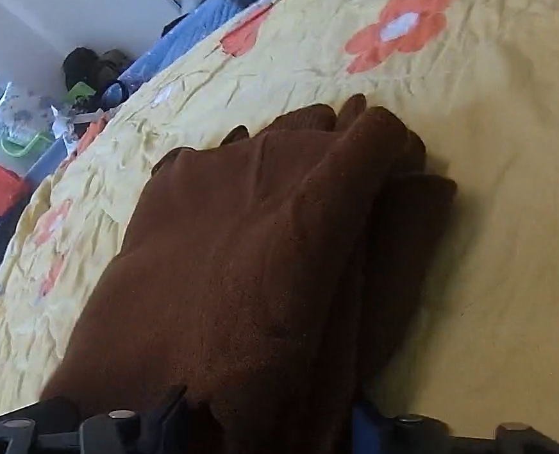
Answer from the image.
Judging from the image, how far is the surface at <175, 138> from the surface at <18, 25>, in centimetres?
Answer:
They're about 293.5 centimetres apart.
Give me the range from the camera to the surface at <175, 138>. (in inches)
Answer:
About 19.3 inches from the camera.
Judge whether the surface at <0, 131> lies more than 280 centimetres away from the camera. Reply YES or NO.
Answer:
NO
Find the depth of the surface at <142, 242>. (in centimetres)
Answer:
Around 25.3 centimetres.
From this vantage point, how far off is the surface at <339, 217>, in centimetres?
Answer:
Around 13.6 centimetres.
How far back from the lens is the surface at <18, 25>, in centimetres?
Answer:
The camera is 261.2 centimetres from the surface at <18, 25>.
